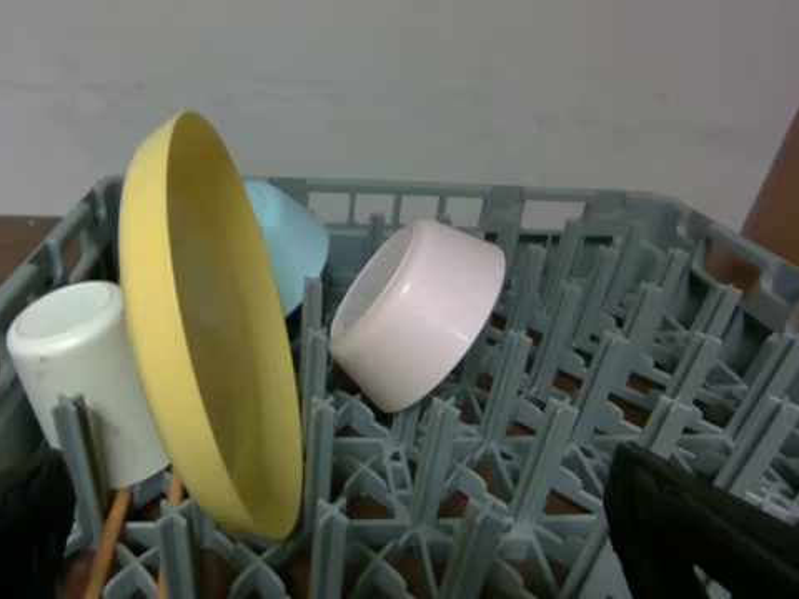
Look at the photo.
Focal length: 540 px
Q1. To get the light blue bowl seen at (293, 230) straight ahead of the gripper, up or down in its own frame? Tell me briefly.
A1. The gripper should go down.

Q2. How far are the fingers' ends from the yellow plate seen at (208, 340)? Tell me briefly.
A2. Looks like 194 mm.

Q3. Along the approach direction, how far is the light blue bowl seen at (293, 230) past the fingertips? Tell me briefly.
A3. Approximately 257 mm.

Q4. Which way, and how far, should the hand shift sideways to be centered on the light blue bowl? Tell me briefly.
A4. Around 24 mm to the left.

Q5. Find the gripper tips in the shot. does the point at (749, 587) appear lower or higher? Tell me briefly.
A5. The point at (749, 587) is lower in the shot.

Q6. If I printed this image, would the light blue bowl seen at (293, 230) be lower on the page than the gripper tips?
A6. No.

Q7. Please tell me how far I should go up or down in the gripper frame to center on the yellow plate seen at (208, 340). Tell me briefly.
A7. It's 65 mm down in the gripper's frame.

